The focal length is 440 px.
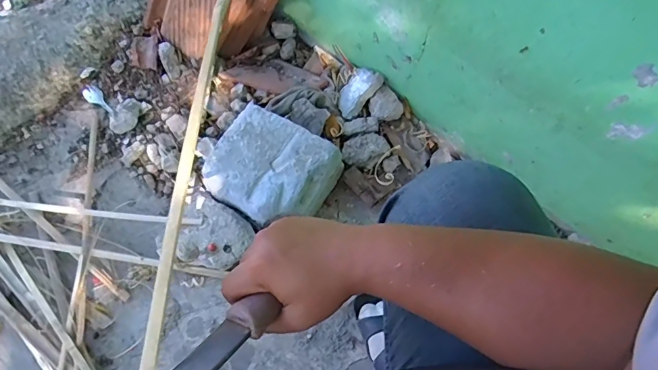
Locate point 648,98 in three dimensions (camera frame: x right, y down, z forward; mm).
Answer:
(408, -110, 568)

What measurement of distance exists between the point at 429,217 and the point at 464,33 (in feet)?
1.31

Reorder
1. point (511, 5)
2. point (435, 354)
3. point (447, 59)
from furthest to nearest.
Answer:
point (447, 59), point (511, 5), point (435, 354)

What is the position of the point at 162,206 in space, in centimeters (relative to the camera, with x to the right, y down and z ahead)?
(-32.8, 4.3, 87.5)

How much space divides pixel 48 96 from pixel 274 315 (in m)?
0.90

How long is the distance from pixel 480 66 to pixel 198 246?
57.3 cm

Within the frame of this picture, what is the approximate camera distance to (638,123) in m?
0.59

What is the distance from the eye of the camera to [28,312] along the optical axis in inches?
30.09

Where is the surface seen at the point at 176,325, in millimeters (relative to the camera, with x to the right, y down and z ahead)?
(-268, 248, 783)

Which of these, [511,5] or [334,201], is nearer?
[511,5]

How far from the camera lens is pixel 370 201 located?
864 millimetres

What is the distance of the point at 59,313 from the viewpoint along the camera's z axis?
76.1cm

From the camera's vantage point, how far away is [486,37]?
66.9cm

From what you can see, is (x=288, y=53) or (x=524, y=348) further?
(x=288, y=53)

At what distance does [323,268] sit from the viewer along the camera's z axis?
0.35 meters

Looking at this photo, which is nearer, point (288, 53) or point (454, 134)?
point (454, 134)

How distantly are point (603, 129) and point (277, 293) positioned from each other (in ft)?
1.77

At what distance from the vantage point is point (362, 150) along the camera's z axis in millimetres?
883

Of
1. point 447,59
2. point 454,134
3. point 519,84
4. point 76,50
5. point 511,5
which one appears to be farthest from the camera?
point 76,50

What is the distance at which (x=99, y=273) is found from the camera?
820mm

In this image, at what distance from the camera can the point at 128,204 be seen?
887mm

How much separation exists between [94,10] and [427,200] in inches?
38.34

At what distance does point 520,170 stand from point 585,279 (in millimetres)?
551
